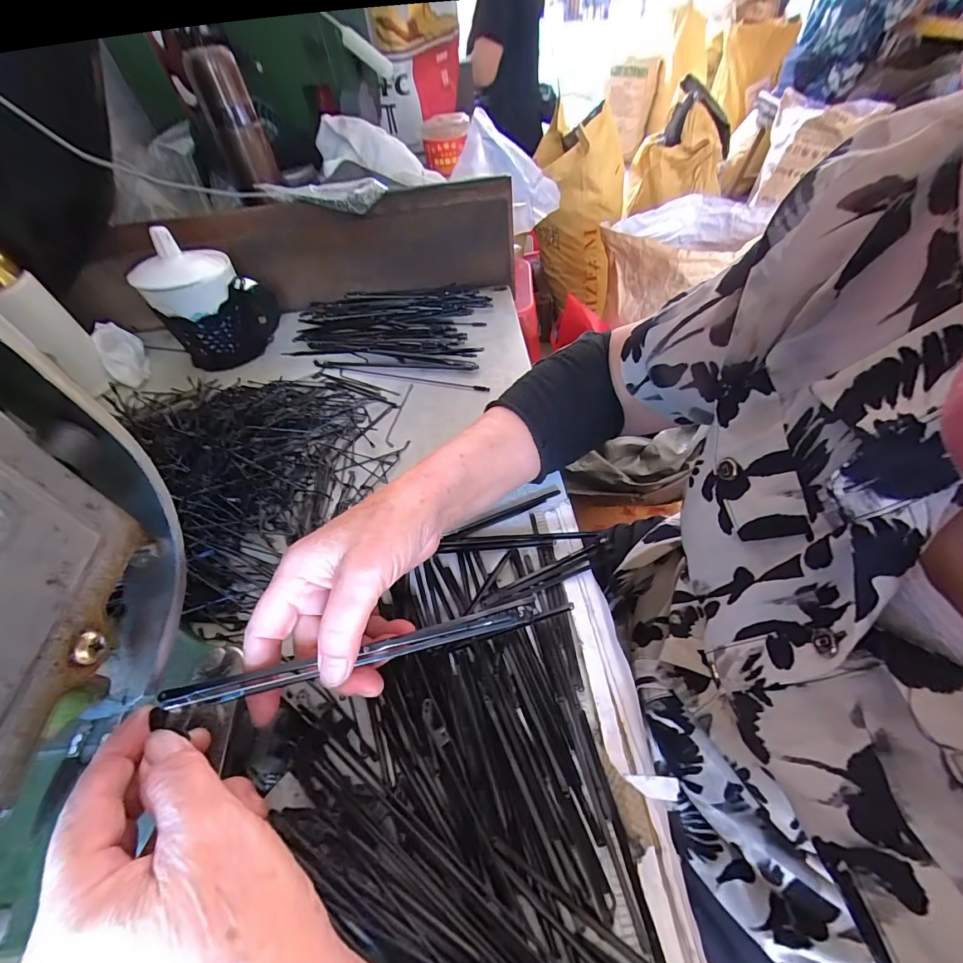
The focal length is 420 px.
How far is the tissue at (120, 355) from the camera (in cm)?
45.3
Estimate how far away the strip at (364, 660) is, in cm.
21.7
